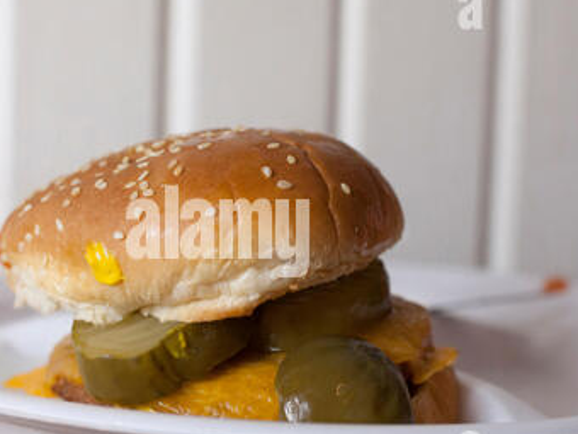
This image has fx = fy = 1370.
[request] need distance the melted cheese at (260, 370) to the burger at (228, 285)
(1) 1.2cm (2) 0.6cm (3) 2.4cm
[reply] (3) 2.4cm
[request] What length does the pickle slice at (152, 354) have?
(1) 2.0cm (2) 4.2cm (3) 0.9cm (4) 0.4cm
[reply] (2) 4.2cm
[request] What would the melted cheese at (260, 370) measure tip to tip?
(1) 5.7cm (2) 2.9cm (3) 1.5cm (4) 11.1cm
[reply] (4) 11.1cm
[request] Any idea how far the top bun at (213, 179) is from the pickle slice at (152, 354)?
(1) 2.7cm (2) 4.6cm (3) 7.6cm
[reply] (2) 4.6cm
